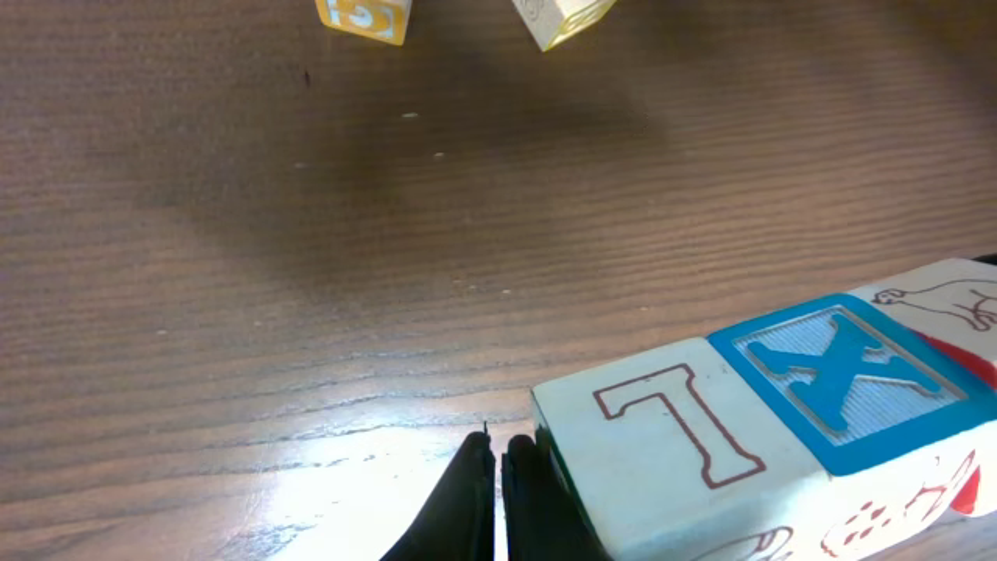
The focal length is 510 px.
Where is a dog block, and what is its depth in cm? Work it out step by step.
Position in the image: (690, 474)
Edge pixels: (578, 500), (791, 434)
Span in the image = √((791 − 578)² + (500 − 434)²) = 223 px
Actual span ≈ 3.0 cm
Distance = focal length × actual span ÷ span in the image = 510 × 3.0 ÷ 223 = 6.9 cm
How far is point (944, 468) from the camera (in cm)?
7.1
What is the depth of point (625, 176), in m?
0.207
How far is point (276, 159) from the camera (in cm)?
17.9
